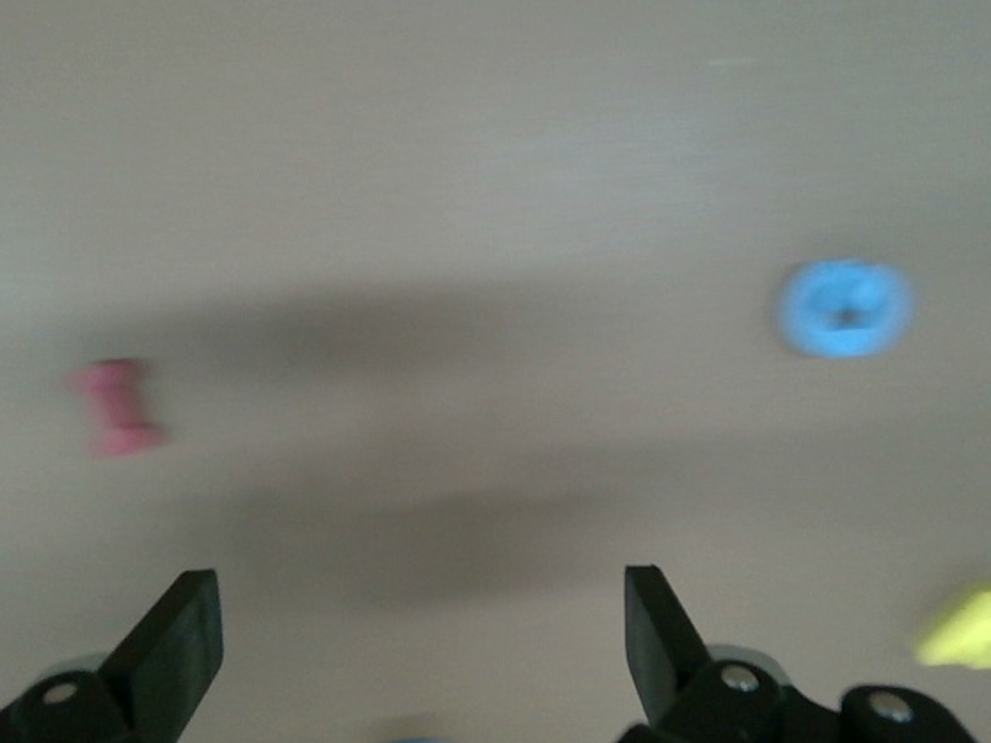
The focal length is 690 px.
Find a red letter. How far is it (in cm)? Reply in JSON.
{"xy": [114, 407], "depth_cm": 23.2}
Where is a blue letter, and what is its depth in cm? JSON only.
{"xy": [846, 310], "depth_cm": 22.3}
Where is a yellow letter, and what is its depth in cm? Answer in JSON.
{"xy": [981, 630], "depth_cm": 23.2}
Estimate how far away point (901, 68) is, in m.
0.217
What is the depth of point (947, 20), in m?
0.215
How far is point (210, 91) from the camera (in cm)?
22.1
